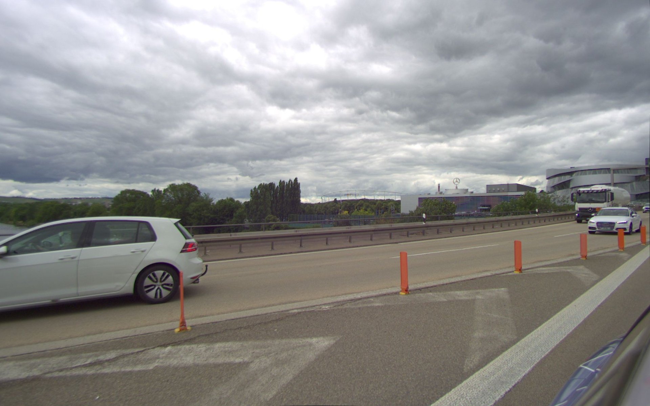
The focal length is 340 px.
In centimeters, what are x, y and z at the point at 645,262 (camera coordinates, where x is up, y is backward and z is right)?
(-153, -846, 817)

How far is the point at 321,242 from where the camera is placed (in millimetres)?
15541

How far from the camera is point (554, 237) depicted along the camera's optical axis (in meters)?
15.9

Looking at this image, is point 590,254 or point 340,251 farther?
point 340,251

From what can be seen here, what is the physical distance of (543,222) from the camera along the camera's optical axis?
2750 centimetres

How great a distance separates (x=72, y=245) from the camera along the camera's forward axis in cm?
546

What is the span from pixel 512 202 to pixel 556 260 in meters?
59.9

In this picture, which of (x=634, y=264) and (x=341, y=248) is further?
(x=341, y=248)

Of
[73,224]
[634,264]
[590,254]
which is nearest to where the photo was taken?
[73,224]

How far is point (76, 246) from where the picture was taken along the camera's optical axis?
513 cm

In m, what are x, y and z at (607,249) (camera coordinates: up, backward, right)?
(-1.56, -10.75, 9.17)

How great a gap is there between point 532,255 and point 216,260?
9966mm

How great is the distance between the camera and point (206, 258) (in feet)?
38.3

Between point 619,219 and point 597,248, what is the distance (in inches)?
350

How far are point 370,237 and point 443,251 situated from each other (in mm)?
5824

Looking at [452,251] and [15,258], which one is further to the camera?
[452,251]

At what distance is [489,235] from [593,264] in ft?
32.0

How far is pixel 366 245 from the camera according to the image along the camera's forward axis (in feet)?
49.9

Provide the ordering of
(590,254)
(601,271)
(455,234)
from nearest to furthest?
(601,271) < (590,254) < (455,234)

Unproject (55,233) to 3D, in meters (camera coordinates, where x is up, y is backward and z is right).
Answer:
(-0.50, -5.07, -4.00)

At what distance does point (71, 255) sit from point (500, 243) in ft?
45.7

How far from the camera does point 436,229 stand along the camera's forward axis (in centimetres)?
2095

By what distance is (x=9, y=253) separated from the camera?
4789mm
